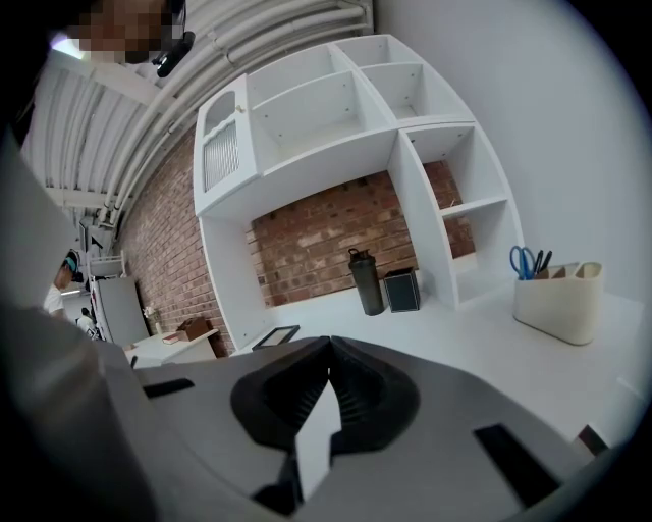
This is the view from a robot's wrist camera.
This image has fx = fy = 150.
Give the depth of the point at (382, 131) relative to the camera. (Unit: inches)

Somewhere near 12.5 inches.

Is the point at (222, 187) or is the point at (389, 123) the farther one from the camera?

I'd go with the point at (222, 187).

Where along the depth axis is the point at (274, 364), counting from the camera in inches?

Somewhere near 2.5 inches.

